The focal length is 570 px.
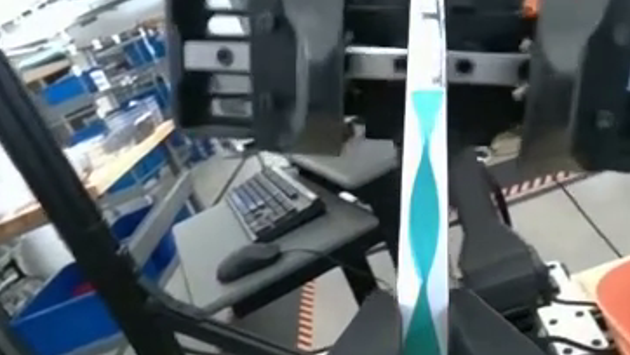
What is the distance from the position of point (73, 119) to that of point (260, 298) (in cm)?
374.1

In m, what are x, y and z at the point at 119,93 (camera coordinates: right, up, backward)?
(-1.478, 0.631, -4.474)

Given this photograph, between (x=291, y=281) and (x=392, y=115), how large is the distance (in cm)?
79.6

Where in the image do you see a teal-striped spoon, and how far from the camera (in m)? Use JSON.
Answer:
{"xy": [423, 220], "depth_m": 0.100}

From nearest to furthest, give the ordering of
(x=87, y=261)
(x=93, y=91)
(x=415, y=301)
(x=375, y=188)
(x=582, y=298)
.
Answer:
(x=415, y=301) < (x=87, y=261) < (x=582, y=298) < (x=375, y=188) < (x=93, y=91)

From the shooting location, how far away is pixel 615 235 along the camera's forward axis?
2.299 m

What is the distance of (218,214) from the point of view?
1391mm

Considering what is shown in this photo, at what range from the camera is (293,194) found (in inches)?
47.47

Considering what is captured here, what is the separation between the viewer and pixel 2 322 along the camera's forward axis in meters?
2.244

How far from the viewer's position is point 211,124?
208 millimetres

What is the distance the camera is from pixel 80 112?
4.361 m

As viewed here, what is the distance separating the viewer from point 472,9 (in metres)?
0.192

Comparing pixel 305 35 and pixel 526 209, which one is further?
pixel 526 209

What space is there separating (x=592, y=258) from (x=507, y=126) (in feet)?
7.608

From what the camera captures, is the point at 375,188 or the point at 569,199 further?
the point at 569,199

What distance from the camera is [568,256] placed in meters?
2.307

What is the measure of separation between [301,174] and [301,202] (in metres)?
0.170

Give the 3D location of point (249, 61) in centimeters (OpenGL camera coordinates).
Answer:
(-2.0, 3.6, -18.3)
